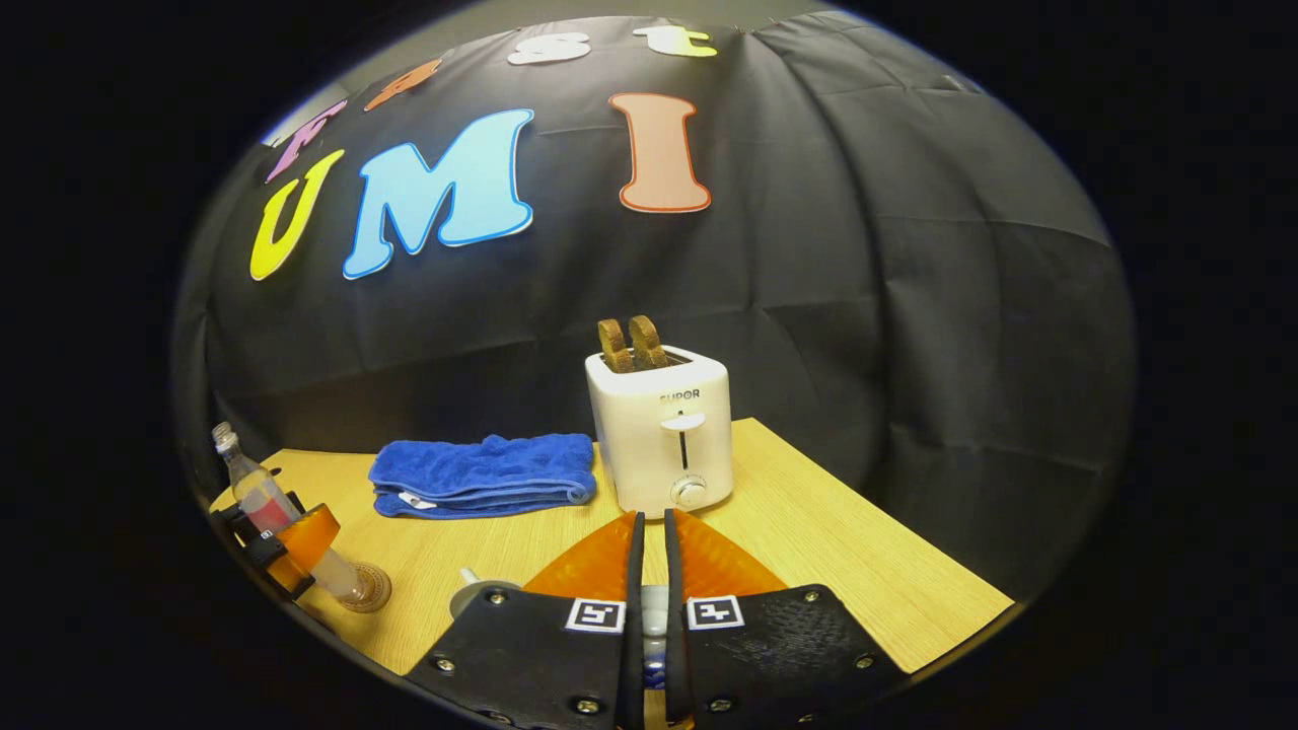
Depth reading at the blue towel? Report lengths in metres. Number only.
0.362
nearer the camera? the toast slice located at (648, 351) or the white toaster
white toaster
